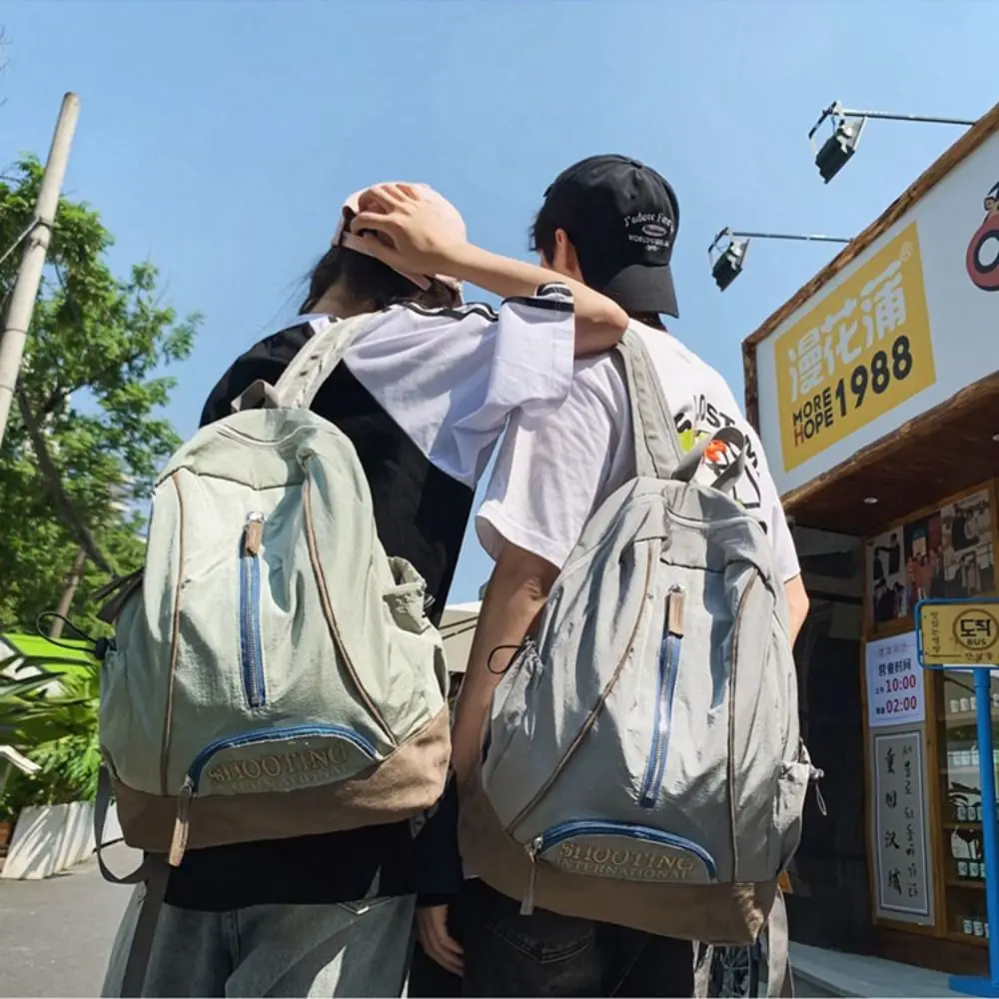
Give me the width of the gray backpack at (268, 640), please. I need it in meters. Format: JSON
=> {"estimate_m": 0.30}
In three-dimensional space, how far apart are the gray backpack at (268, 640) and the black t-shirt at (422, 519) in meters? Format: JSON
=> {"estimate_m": 0.28}
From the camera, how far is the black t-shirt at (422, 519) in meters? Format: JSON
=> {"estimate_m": 1.57}
